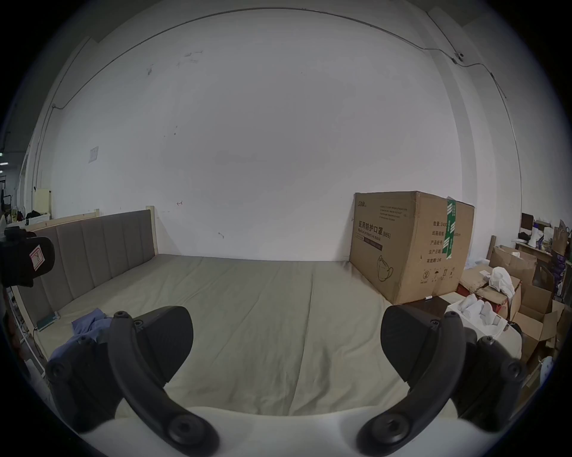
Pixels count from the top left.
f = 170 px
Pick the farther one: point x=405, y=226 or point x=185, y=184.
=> point x=185, y=184
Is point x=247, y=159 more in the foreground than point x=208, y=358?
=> no
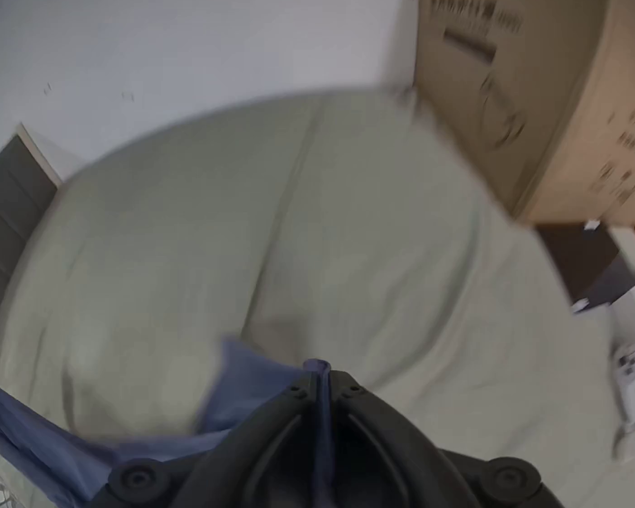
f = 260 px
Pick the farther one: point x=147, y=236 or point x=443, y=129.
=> point x=443, y=129
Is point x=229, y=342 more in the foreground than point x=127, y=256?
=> yes
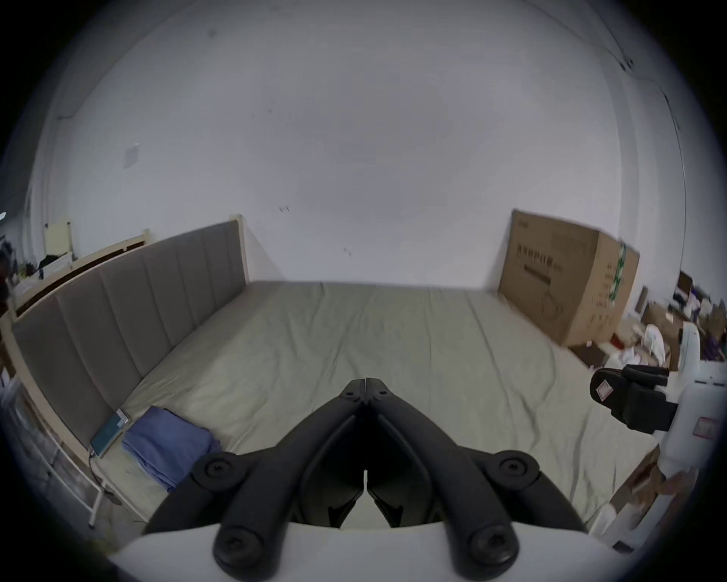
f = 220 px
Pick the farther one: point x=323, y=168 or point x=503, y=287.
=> point x=503, y=287
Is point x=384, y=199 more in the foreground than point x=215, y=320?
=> no
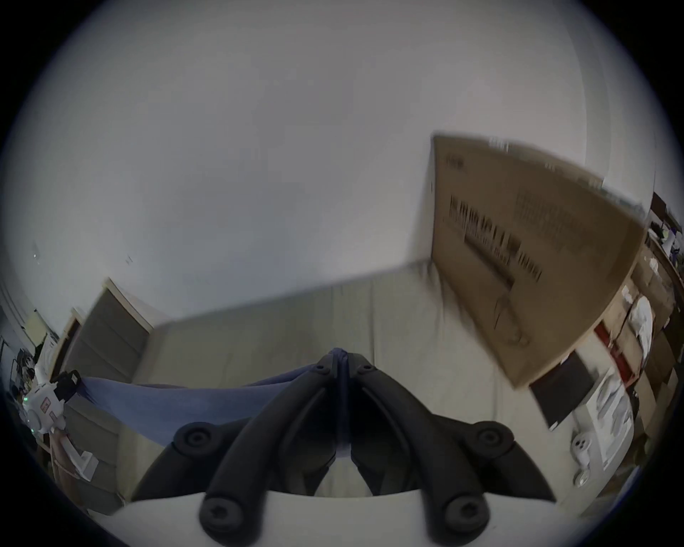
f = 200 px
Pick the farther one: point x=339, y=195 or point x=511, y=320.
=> point x=339, y=195
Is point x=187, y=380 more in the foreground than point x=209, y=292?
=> yes
